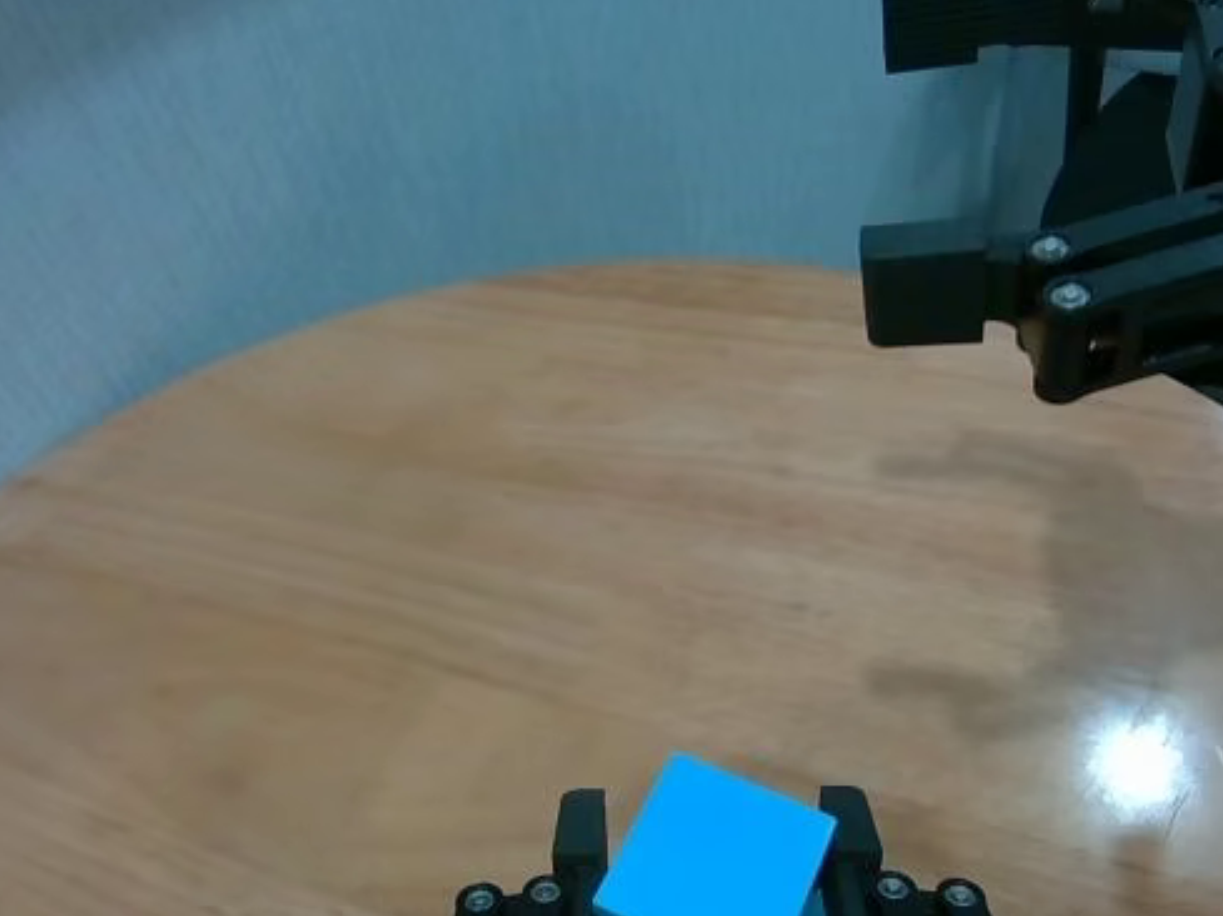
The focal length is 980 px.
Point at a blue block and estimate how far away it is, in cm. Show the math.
Location: (716, 869)
Endpoints: (605, 877), (815, 873)
Span in pixels = √((815 − 605)² + (877 − 873)²) = 210 px
Real span ≈ 3.1 cm
Distance from the camera = focal length × real span / span in pixels = 980 × 3.1 / 210 = 14.5 cm
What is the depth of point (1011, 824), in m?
0.26
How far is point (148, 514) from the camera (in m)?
0.38
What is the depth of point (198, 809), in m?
0.29
